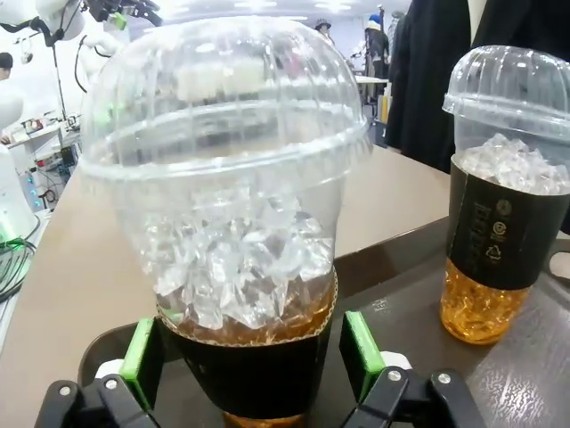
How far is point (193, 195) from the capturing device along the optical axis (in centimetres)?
7.2

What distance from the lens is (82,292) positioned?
0.851 feet

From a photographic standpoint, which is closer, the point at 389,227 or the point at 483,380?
the point at 483,380

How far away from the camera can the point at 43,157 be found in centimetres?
222.4

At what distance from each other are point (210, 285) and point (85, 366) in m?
0.15

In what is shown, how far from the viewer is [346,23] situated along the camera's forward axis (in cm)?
525.1

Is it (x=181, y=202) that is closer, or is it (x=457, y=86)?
(x=181, y=202)

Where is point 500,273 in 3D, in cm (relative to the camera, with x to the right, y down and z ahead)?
(11.6, 2.8, 14.6)

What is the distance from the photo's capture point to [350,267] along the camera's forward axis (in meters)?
0.24

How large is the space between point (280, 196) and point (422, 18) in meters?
0.57

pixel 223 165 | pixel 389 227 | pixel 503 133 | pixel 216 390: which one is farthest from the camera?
pixel 389 227

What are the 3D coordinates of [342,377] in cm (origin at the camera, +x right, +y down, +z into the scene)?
(3.4, 9.3, 17.7)

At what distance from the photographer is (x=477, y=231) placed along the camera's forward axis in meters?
0.15

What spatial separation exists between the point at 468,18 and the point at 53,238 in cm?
68.2

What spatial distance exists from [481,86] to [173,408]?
9.44 inches

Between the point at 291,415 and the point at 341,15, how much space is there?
21.332ft

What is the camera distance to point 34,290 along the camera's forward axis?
0.853ft

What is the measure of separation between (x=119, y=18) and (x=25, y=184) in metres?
2.66

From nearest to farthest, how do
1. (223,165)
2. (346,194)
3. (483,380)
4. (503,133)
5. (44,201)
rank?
(223,165) → (503,133) → (483,380) → (346,194) → (44,201)

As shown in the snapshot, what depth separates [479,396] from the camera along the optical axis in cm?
14.8

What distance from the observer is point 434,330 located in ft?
0.66

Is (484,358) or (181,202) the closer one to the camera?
(181,202)

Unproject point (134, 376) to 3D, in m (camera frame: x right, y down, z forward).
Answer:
(-0.047, 0.048, 0.085)
